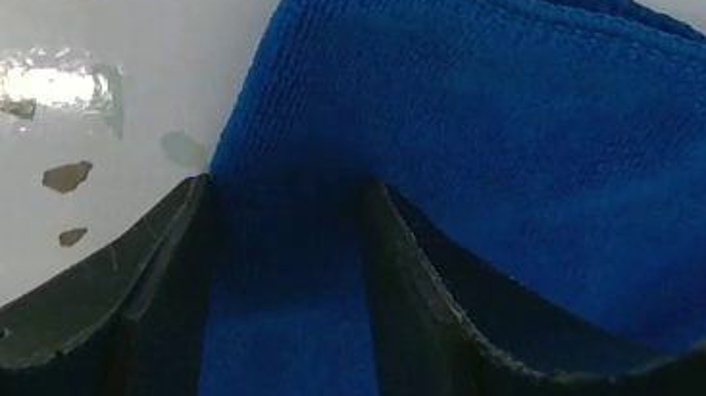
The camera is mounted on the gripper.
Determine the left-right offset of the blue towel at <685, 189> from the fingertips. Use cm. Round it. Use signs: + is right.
8
